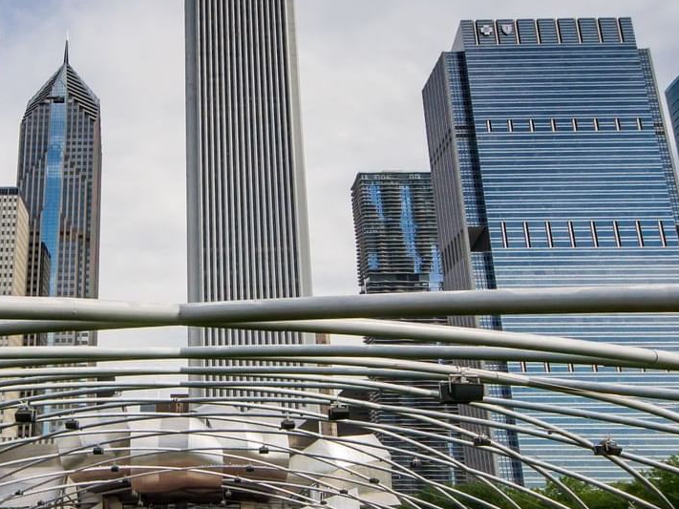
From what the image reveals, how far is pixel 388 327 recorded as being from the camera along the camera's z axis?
1316cm

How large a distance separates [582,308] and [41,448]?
49698 millimetres

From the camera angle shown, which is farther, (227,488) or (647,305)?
(227,488)

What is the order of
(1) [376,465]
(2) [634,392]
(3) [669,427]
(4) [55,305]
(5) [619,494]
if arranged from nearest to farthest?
1. (4) [55,305]
2. (2) [634,392]
3. (3) [669,427]
4. (5) [619,494]
5. (1) [376,465]

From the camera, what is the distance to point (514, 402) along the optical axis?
2519 cm

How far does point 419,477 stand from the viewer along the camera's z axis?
139 feet

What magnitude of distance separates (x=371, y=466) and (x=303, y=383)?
78.4 feet

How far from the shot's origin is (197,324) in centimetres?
996

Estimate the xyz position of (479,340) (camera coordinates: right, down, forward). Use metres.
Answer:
(1.83, 1.16, 13.05)

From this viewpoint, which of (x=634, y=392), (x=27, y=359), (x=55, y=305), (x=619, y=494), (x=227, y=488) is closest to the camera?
(x=55, y=305)

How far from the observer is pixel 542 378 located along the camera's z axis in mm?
21379

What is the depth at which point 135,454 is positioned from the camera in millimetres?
45986

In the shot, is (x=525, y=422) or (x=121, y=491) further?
(x=121, y=491)

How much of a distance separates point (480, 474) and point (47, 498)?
35.7 meters

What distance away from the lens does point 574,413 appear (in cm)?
2451

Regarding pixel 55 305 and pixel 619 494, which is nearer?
pixel 55 305

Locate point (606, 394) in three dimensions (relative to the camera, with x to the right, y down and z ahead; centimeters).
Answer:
(570, 307, 2169)

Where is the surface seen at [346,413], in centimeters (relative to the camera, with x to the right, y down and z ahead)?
(12, 431, 2561)

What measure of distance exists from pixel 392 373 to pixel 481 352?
5.20 meters

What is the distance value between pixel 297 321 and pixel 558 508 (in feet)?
116

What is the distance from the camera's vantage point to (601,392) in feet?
69.7

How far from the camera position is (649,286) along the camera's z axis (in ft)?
33.6

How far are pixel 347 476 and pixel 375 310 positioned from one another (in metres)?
50.8
